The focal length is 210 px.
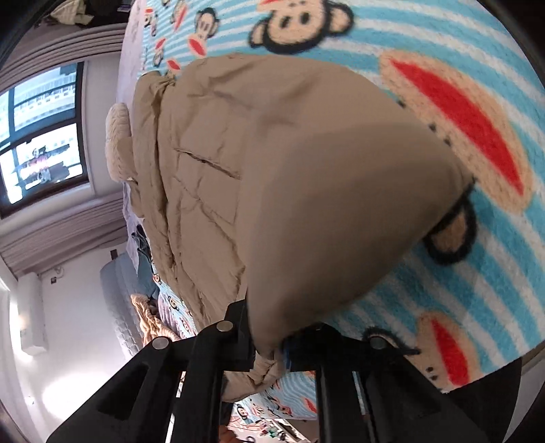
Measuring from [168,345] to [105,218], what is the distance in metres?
2.315

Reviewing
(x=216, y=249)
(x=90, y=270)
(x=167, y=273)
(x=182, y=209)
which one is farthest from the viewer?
(x=90, y=270)

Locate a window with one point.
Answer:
[37, 136]

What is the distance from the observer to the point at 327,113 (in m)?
0.066

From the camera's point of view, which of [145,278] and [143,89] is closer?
[143,89]

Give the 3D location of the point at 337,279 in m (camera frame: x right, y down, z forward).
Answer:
(0.025, 0.016, 0.068)

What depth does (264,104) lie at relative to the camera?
87mm

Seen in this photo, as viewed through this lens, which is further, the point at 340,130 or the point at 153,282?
the point at 153,282

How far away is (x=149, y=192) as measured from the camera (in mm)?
336

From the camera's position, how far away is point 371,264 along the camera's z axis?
6.4 cm

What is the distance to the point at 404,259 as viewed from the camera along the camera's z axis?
0.078m

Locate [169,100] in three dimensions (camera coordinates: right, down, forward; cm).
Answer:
(-11.8, -16.2, 19.8)

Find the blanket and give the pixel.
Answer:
(442, 290)

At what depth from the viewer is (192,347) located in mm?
71

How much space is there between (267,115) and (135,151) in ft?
1.232

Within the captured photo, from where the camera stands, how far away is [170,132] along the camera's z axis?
21.3 centimetres

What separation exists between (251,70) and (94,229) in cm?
248.3

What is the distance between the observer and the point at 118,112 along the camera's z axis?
0.579 metres

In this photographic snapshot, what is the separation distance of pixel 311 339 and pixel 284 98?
10.1 centimetres

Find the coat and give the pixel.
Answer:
[306,204]
